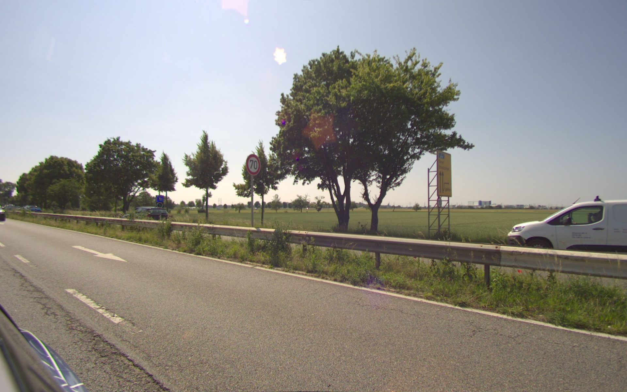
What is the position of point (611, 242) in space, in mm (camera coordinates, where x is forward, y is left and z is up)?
(8782, -8154, -1260)

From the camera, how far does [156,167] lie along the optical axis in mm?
52985

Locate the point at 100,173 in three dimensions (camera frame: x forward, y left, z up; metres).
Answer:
(46.82, 29.88, 3.02)

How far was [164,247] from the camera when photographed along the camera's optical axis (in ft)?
34.9

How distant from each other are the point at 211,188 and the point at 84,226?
21.8m

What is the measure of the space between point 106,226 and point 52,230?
6.26 metres

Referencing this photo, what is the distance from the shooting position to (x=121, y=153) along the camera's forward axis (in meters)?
49.0

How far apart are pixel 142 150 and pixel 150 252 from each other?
156 feet

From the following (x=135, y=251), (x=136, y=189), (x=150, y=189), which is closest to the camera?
(x=135, y=251)

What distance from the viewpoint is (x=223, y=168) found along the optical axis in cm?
3949

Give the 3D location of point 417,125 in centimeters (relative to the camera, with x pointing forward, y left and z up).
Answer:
(2017, -675, 419)

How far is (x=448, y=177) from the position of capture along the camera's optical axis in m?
17.2

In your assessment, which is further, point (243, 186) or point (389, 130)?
point (243, 186)

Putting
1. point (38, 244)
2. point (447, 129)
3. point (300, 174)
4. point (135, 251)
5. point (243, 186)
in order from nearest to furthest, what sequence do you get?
point (135, 251)
point (38, 244)
point (447, 129)
point (300, 174)
point (243, 186)

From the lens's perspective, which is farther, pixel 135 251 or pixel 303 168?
pixel 303 168

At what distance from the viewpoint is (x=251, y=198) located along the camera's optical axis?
3259 centimetres

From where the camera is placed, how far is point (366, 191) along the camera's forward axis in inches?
854

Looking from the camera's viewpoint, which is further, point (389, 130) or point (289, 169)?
point (289, 169)

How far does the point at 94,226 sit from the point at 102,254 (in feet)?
39.1

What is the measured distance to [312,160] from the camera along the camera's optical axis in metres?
26.2

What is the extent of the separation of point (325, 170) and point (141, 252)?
1744 cm

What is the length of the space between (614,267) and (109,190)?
6195cm

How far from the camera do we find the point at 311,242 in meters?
7.52
